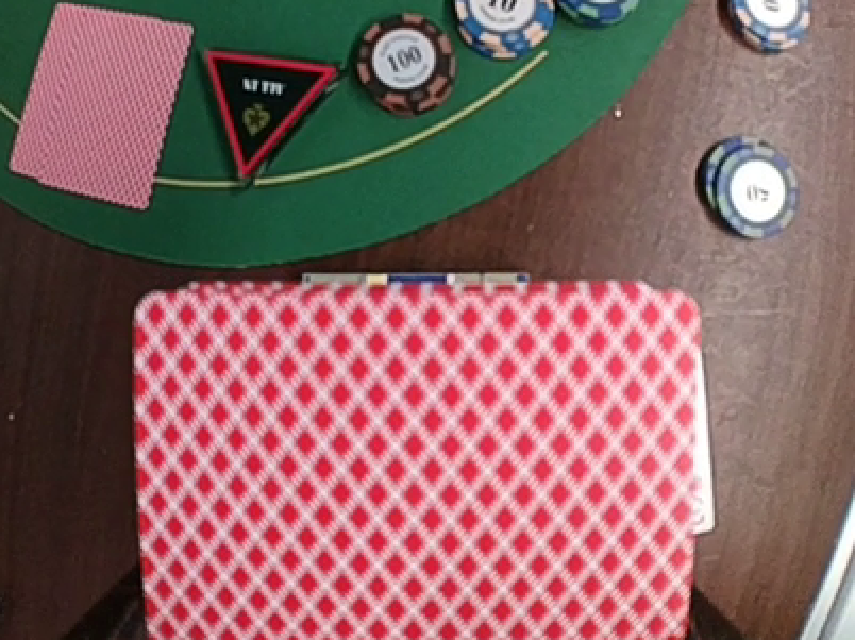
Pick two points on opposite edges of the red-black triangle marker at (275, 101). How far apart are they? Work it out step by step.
True size ≈ 4.7 cm
Edges: (223, 116), (327, 87)
Size in the image = √((327 − 223)² + (116 − 87)²) = 108 px
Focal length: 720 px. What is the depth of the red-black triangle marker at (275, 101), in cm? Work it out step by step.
Distance = focal length × true size / size in the image = 720 × 4.7 / 108 = 31.3 cm
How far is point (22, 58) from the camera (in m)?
0.323
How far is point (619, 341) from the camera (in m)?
0.072
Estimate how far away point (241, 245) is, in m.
0.308
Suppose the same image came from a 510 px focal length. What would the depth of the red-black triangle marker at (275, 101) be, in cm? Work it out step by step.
Distance = focal length × true size / size in the image = 510 × 4.7 / 108 = 22.2 cm
